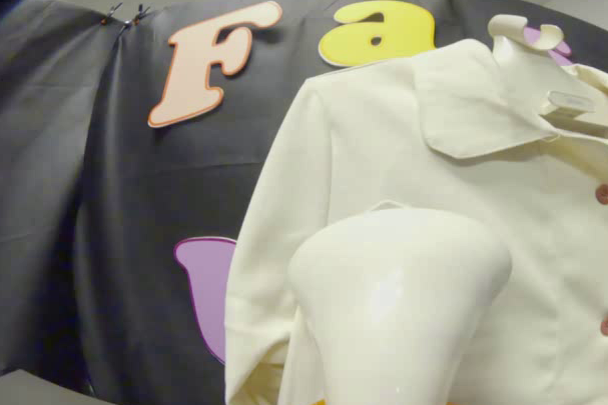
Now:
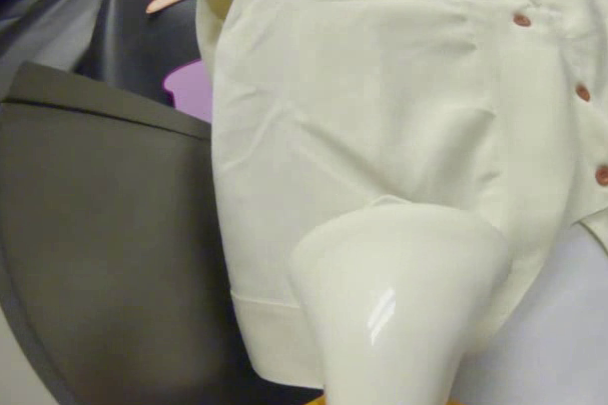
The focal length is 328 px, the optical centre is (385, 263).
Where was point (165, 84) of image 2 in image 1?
[175, 246]
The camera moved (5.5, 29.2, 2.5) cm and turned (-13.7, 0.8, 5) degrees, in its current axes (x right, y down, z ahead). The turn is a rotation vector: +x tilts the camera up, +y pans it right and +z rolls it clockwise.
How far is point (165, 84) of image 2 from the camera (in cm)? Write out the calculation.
In image 1: (175, 246)
Lens distortion: too large to triangulate
Estimated depth ≈ 44.3 cm
